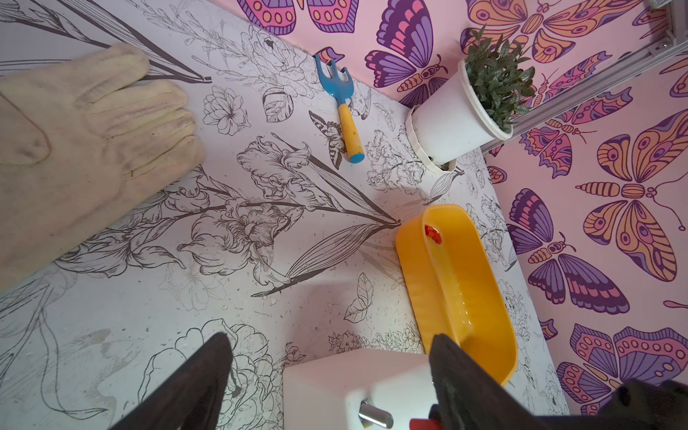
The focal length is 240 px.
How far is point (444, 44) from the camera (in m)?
0.479
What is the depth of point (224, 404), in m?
0.205
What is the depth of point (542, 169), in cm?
68.3
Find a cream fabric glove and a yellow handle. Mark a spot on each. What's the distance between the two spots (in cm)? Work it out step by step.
Cream fabric glove: at (99, 142), depth: about 20.8 cm
Yellow handle: at (352, 141), depth: about 38.4 cm
Offset in the image plane: about 23.8 cm
Depth offset = 38.4 - 20.8 = 17.6 cm
Distance = sqrt(offset in the image plane^2 + depth offset^2) = sqrt(23.8^2 + 17.6^2) = 29.6 cm
